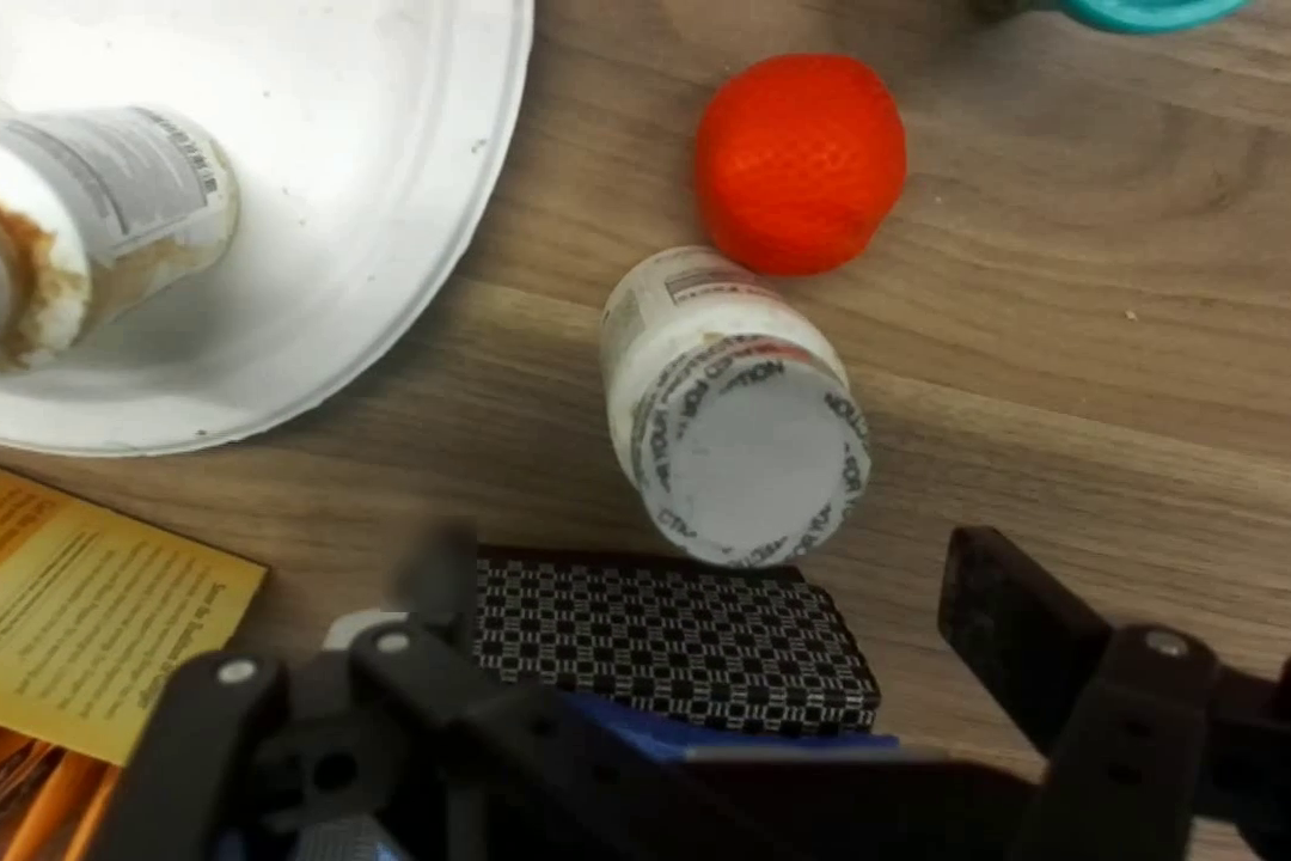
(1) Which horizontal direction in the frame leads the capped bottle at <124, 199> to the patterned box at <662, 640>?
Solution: right
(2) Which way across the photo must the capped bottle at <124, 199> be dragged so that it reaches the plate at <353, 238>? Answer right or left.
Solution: right
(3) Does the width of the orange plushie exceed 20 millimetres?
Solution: yep
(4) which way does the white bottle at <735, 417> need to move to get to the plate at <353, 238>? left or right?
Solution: left
